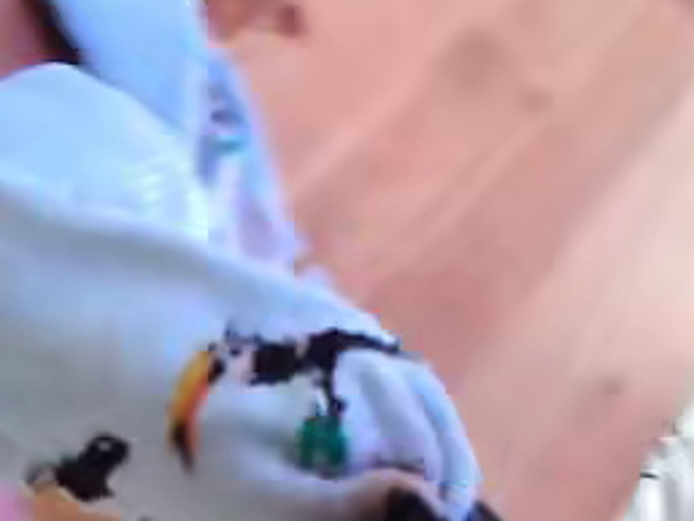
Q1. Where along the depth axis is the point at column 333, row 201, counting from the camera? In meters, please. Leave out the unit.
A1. 0.392

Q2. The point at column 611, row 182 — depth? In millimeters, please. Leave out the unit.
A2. 506

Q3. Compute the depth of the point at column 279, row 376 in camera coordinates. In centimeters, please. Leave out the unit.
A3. 13.0

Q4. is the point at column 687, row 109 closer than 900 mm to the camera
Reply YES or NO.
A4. YES

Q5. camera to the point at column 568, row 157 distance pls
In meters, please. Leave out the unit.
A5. 0.489

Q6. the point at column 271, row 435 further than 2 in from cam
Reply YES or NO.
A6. YES

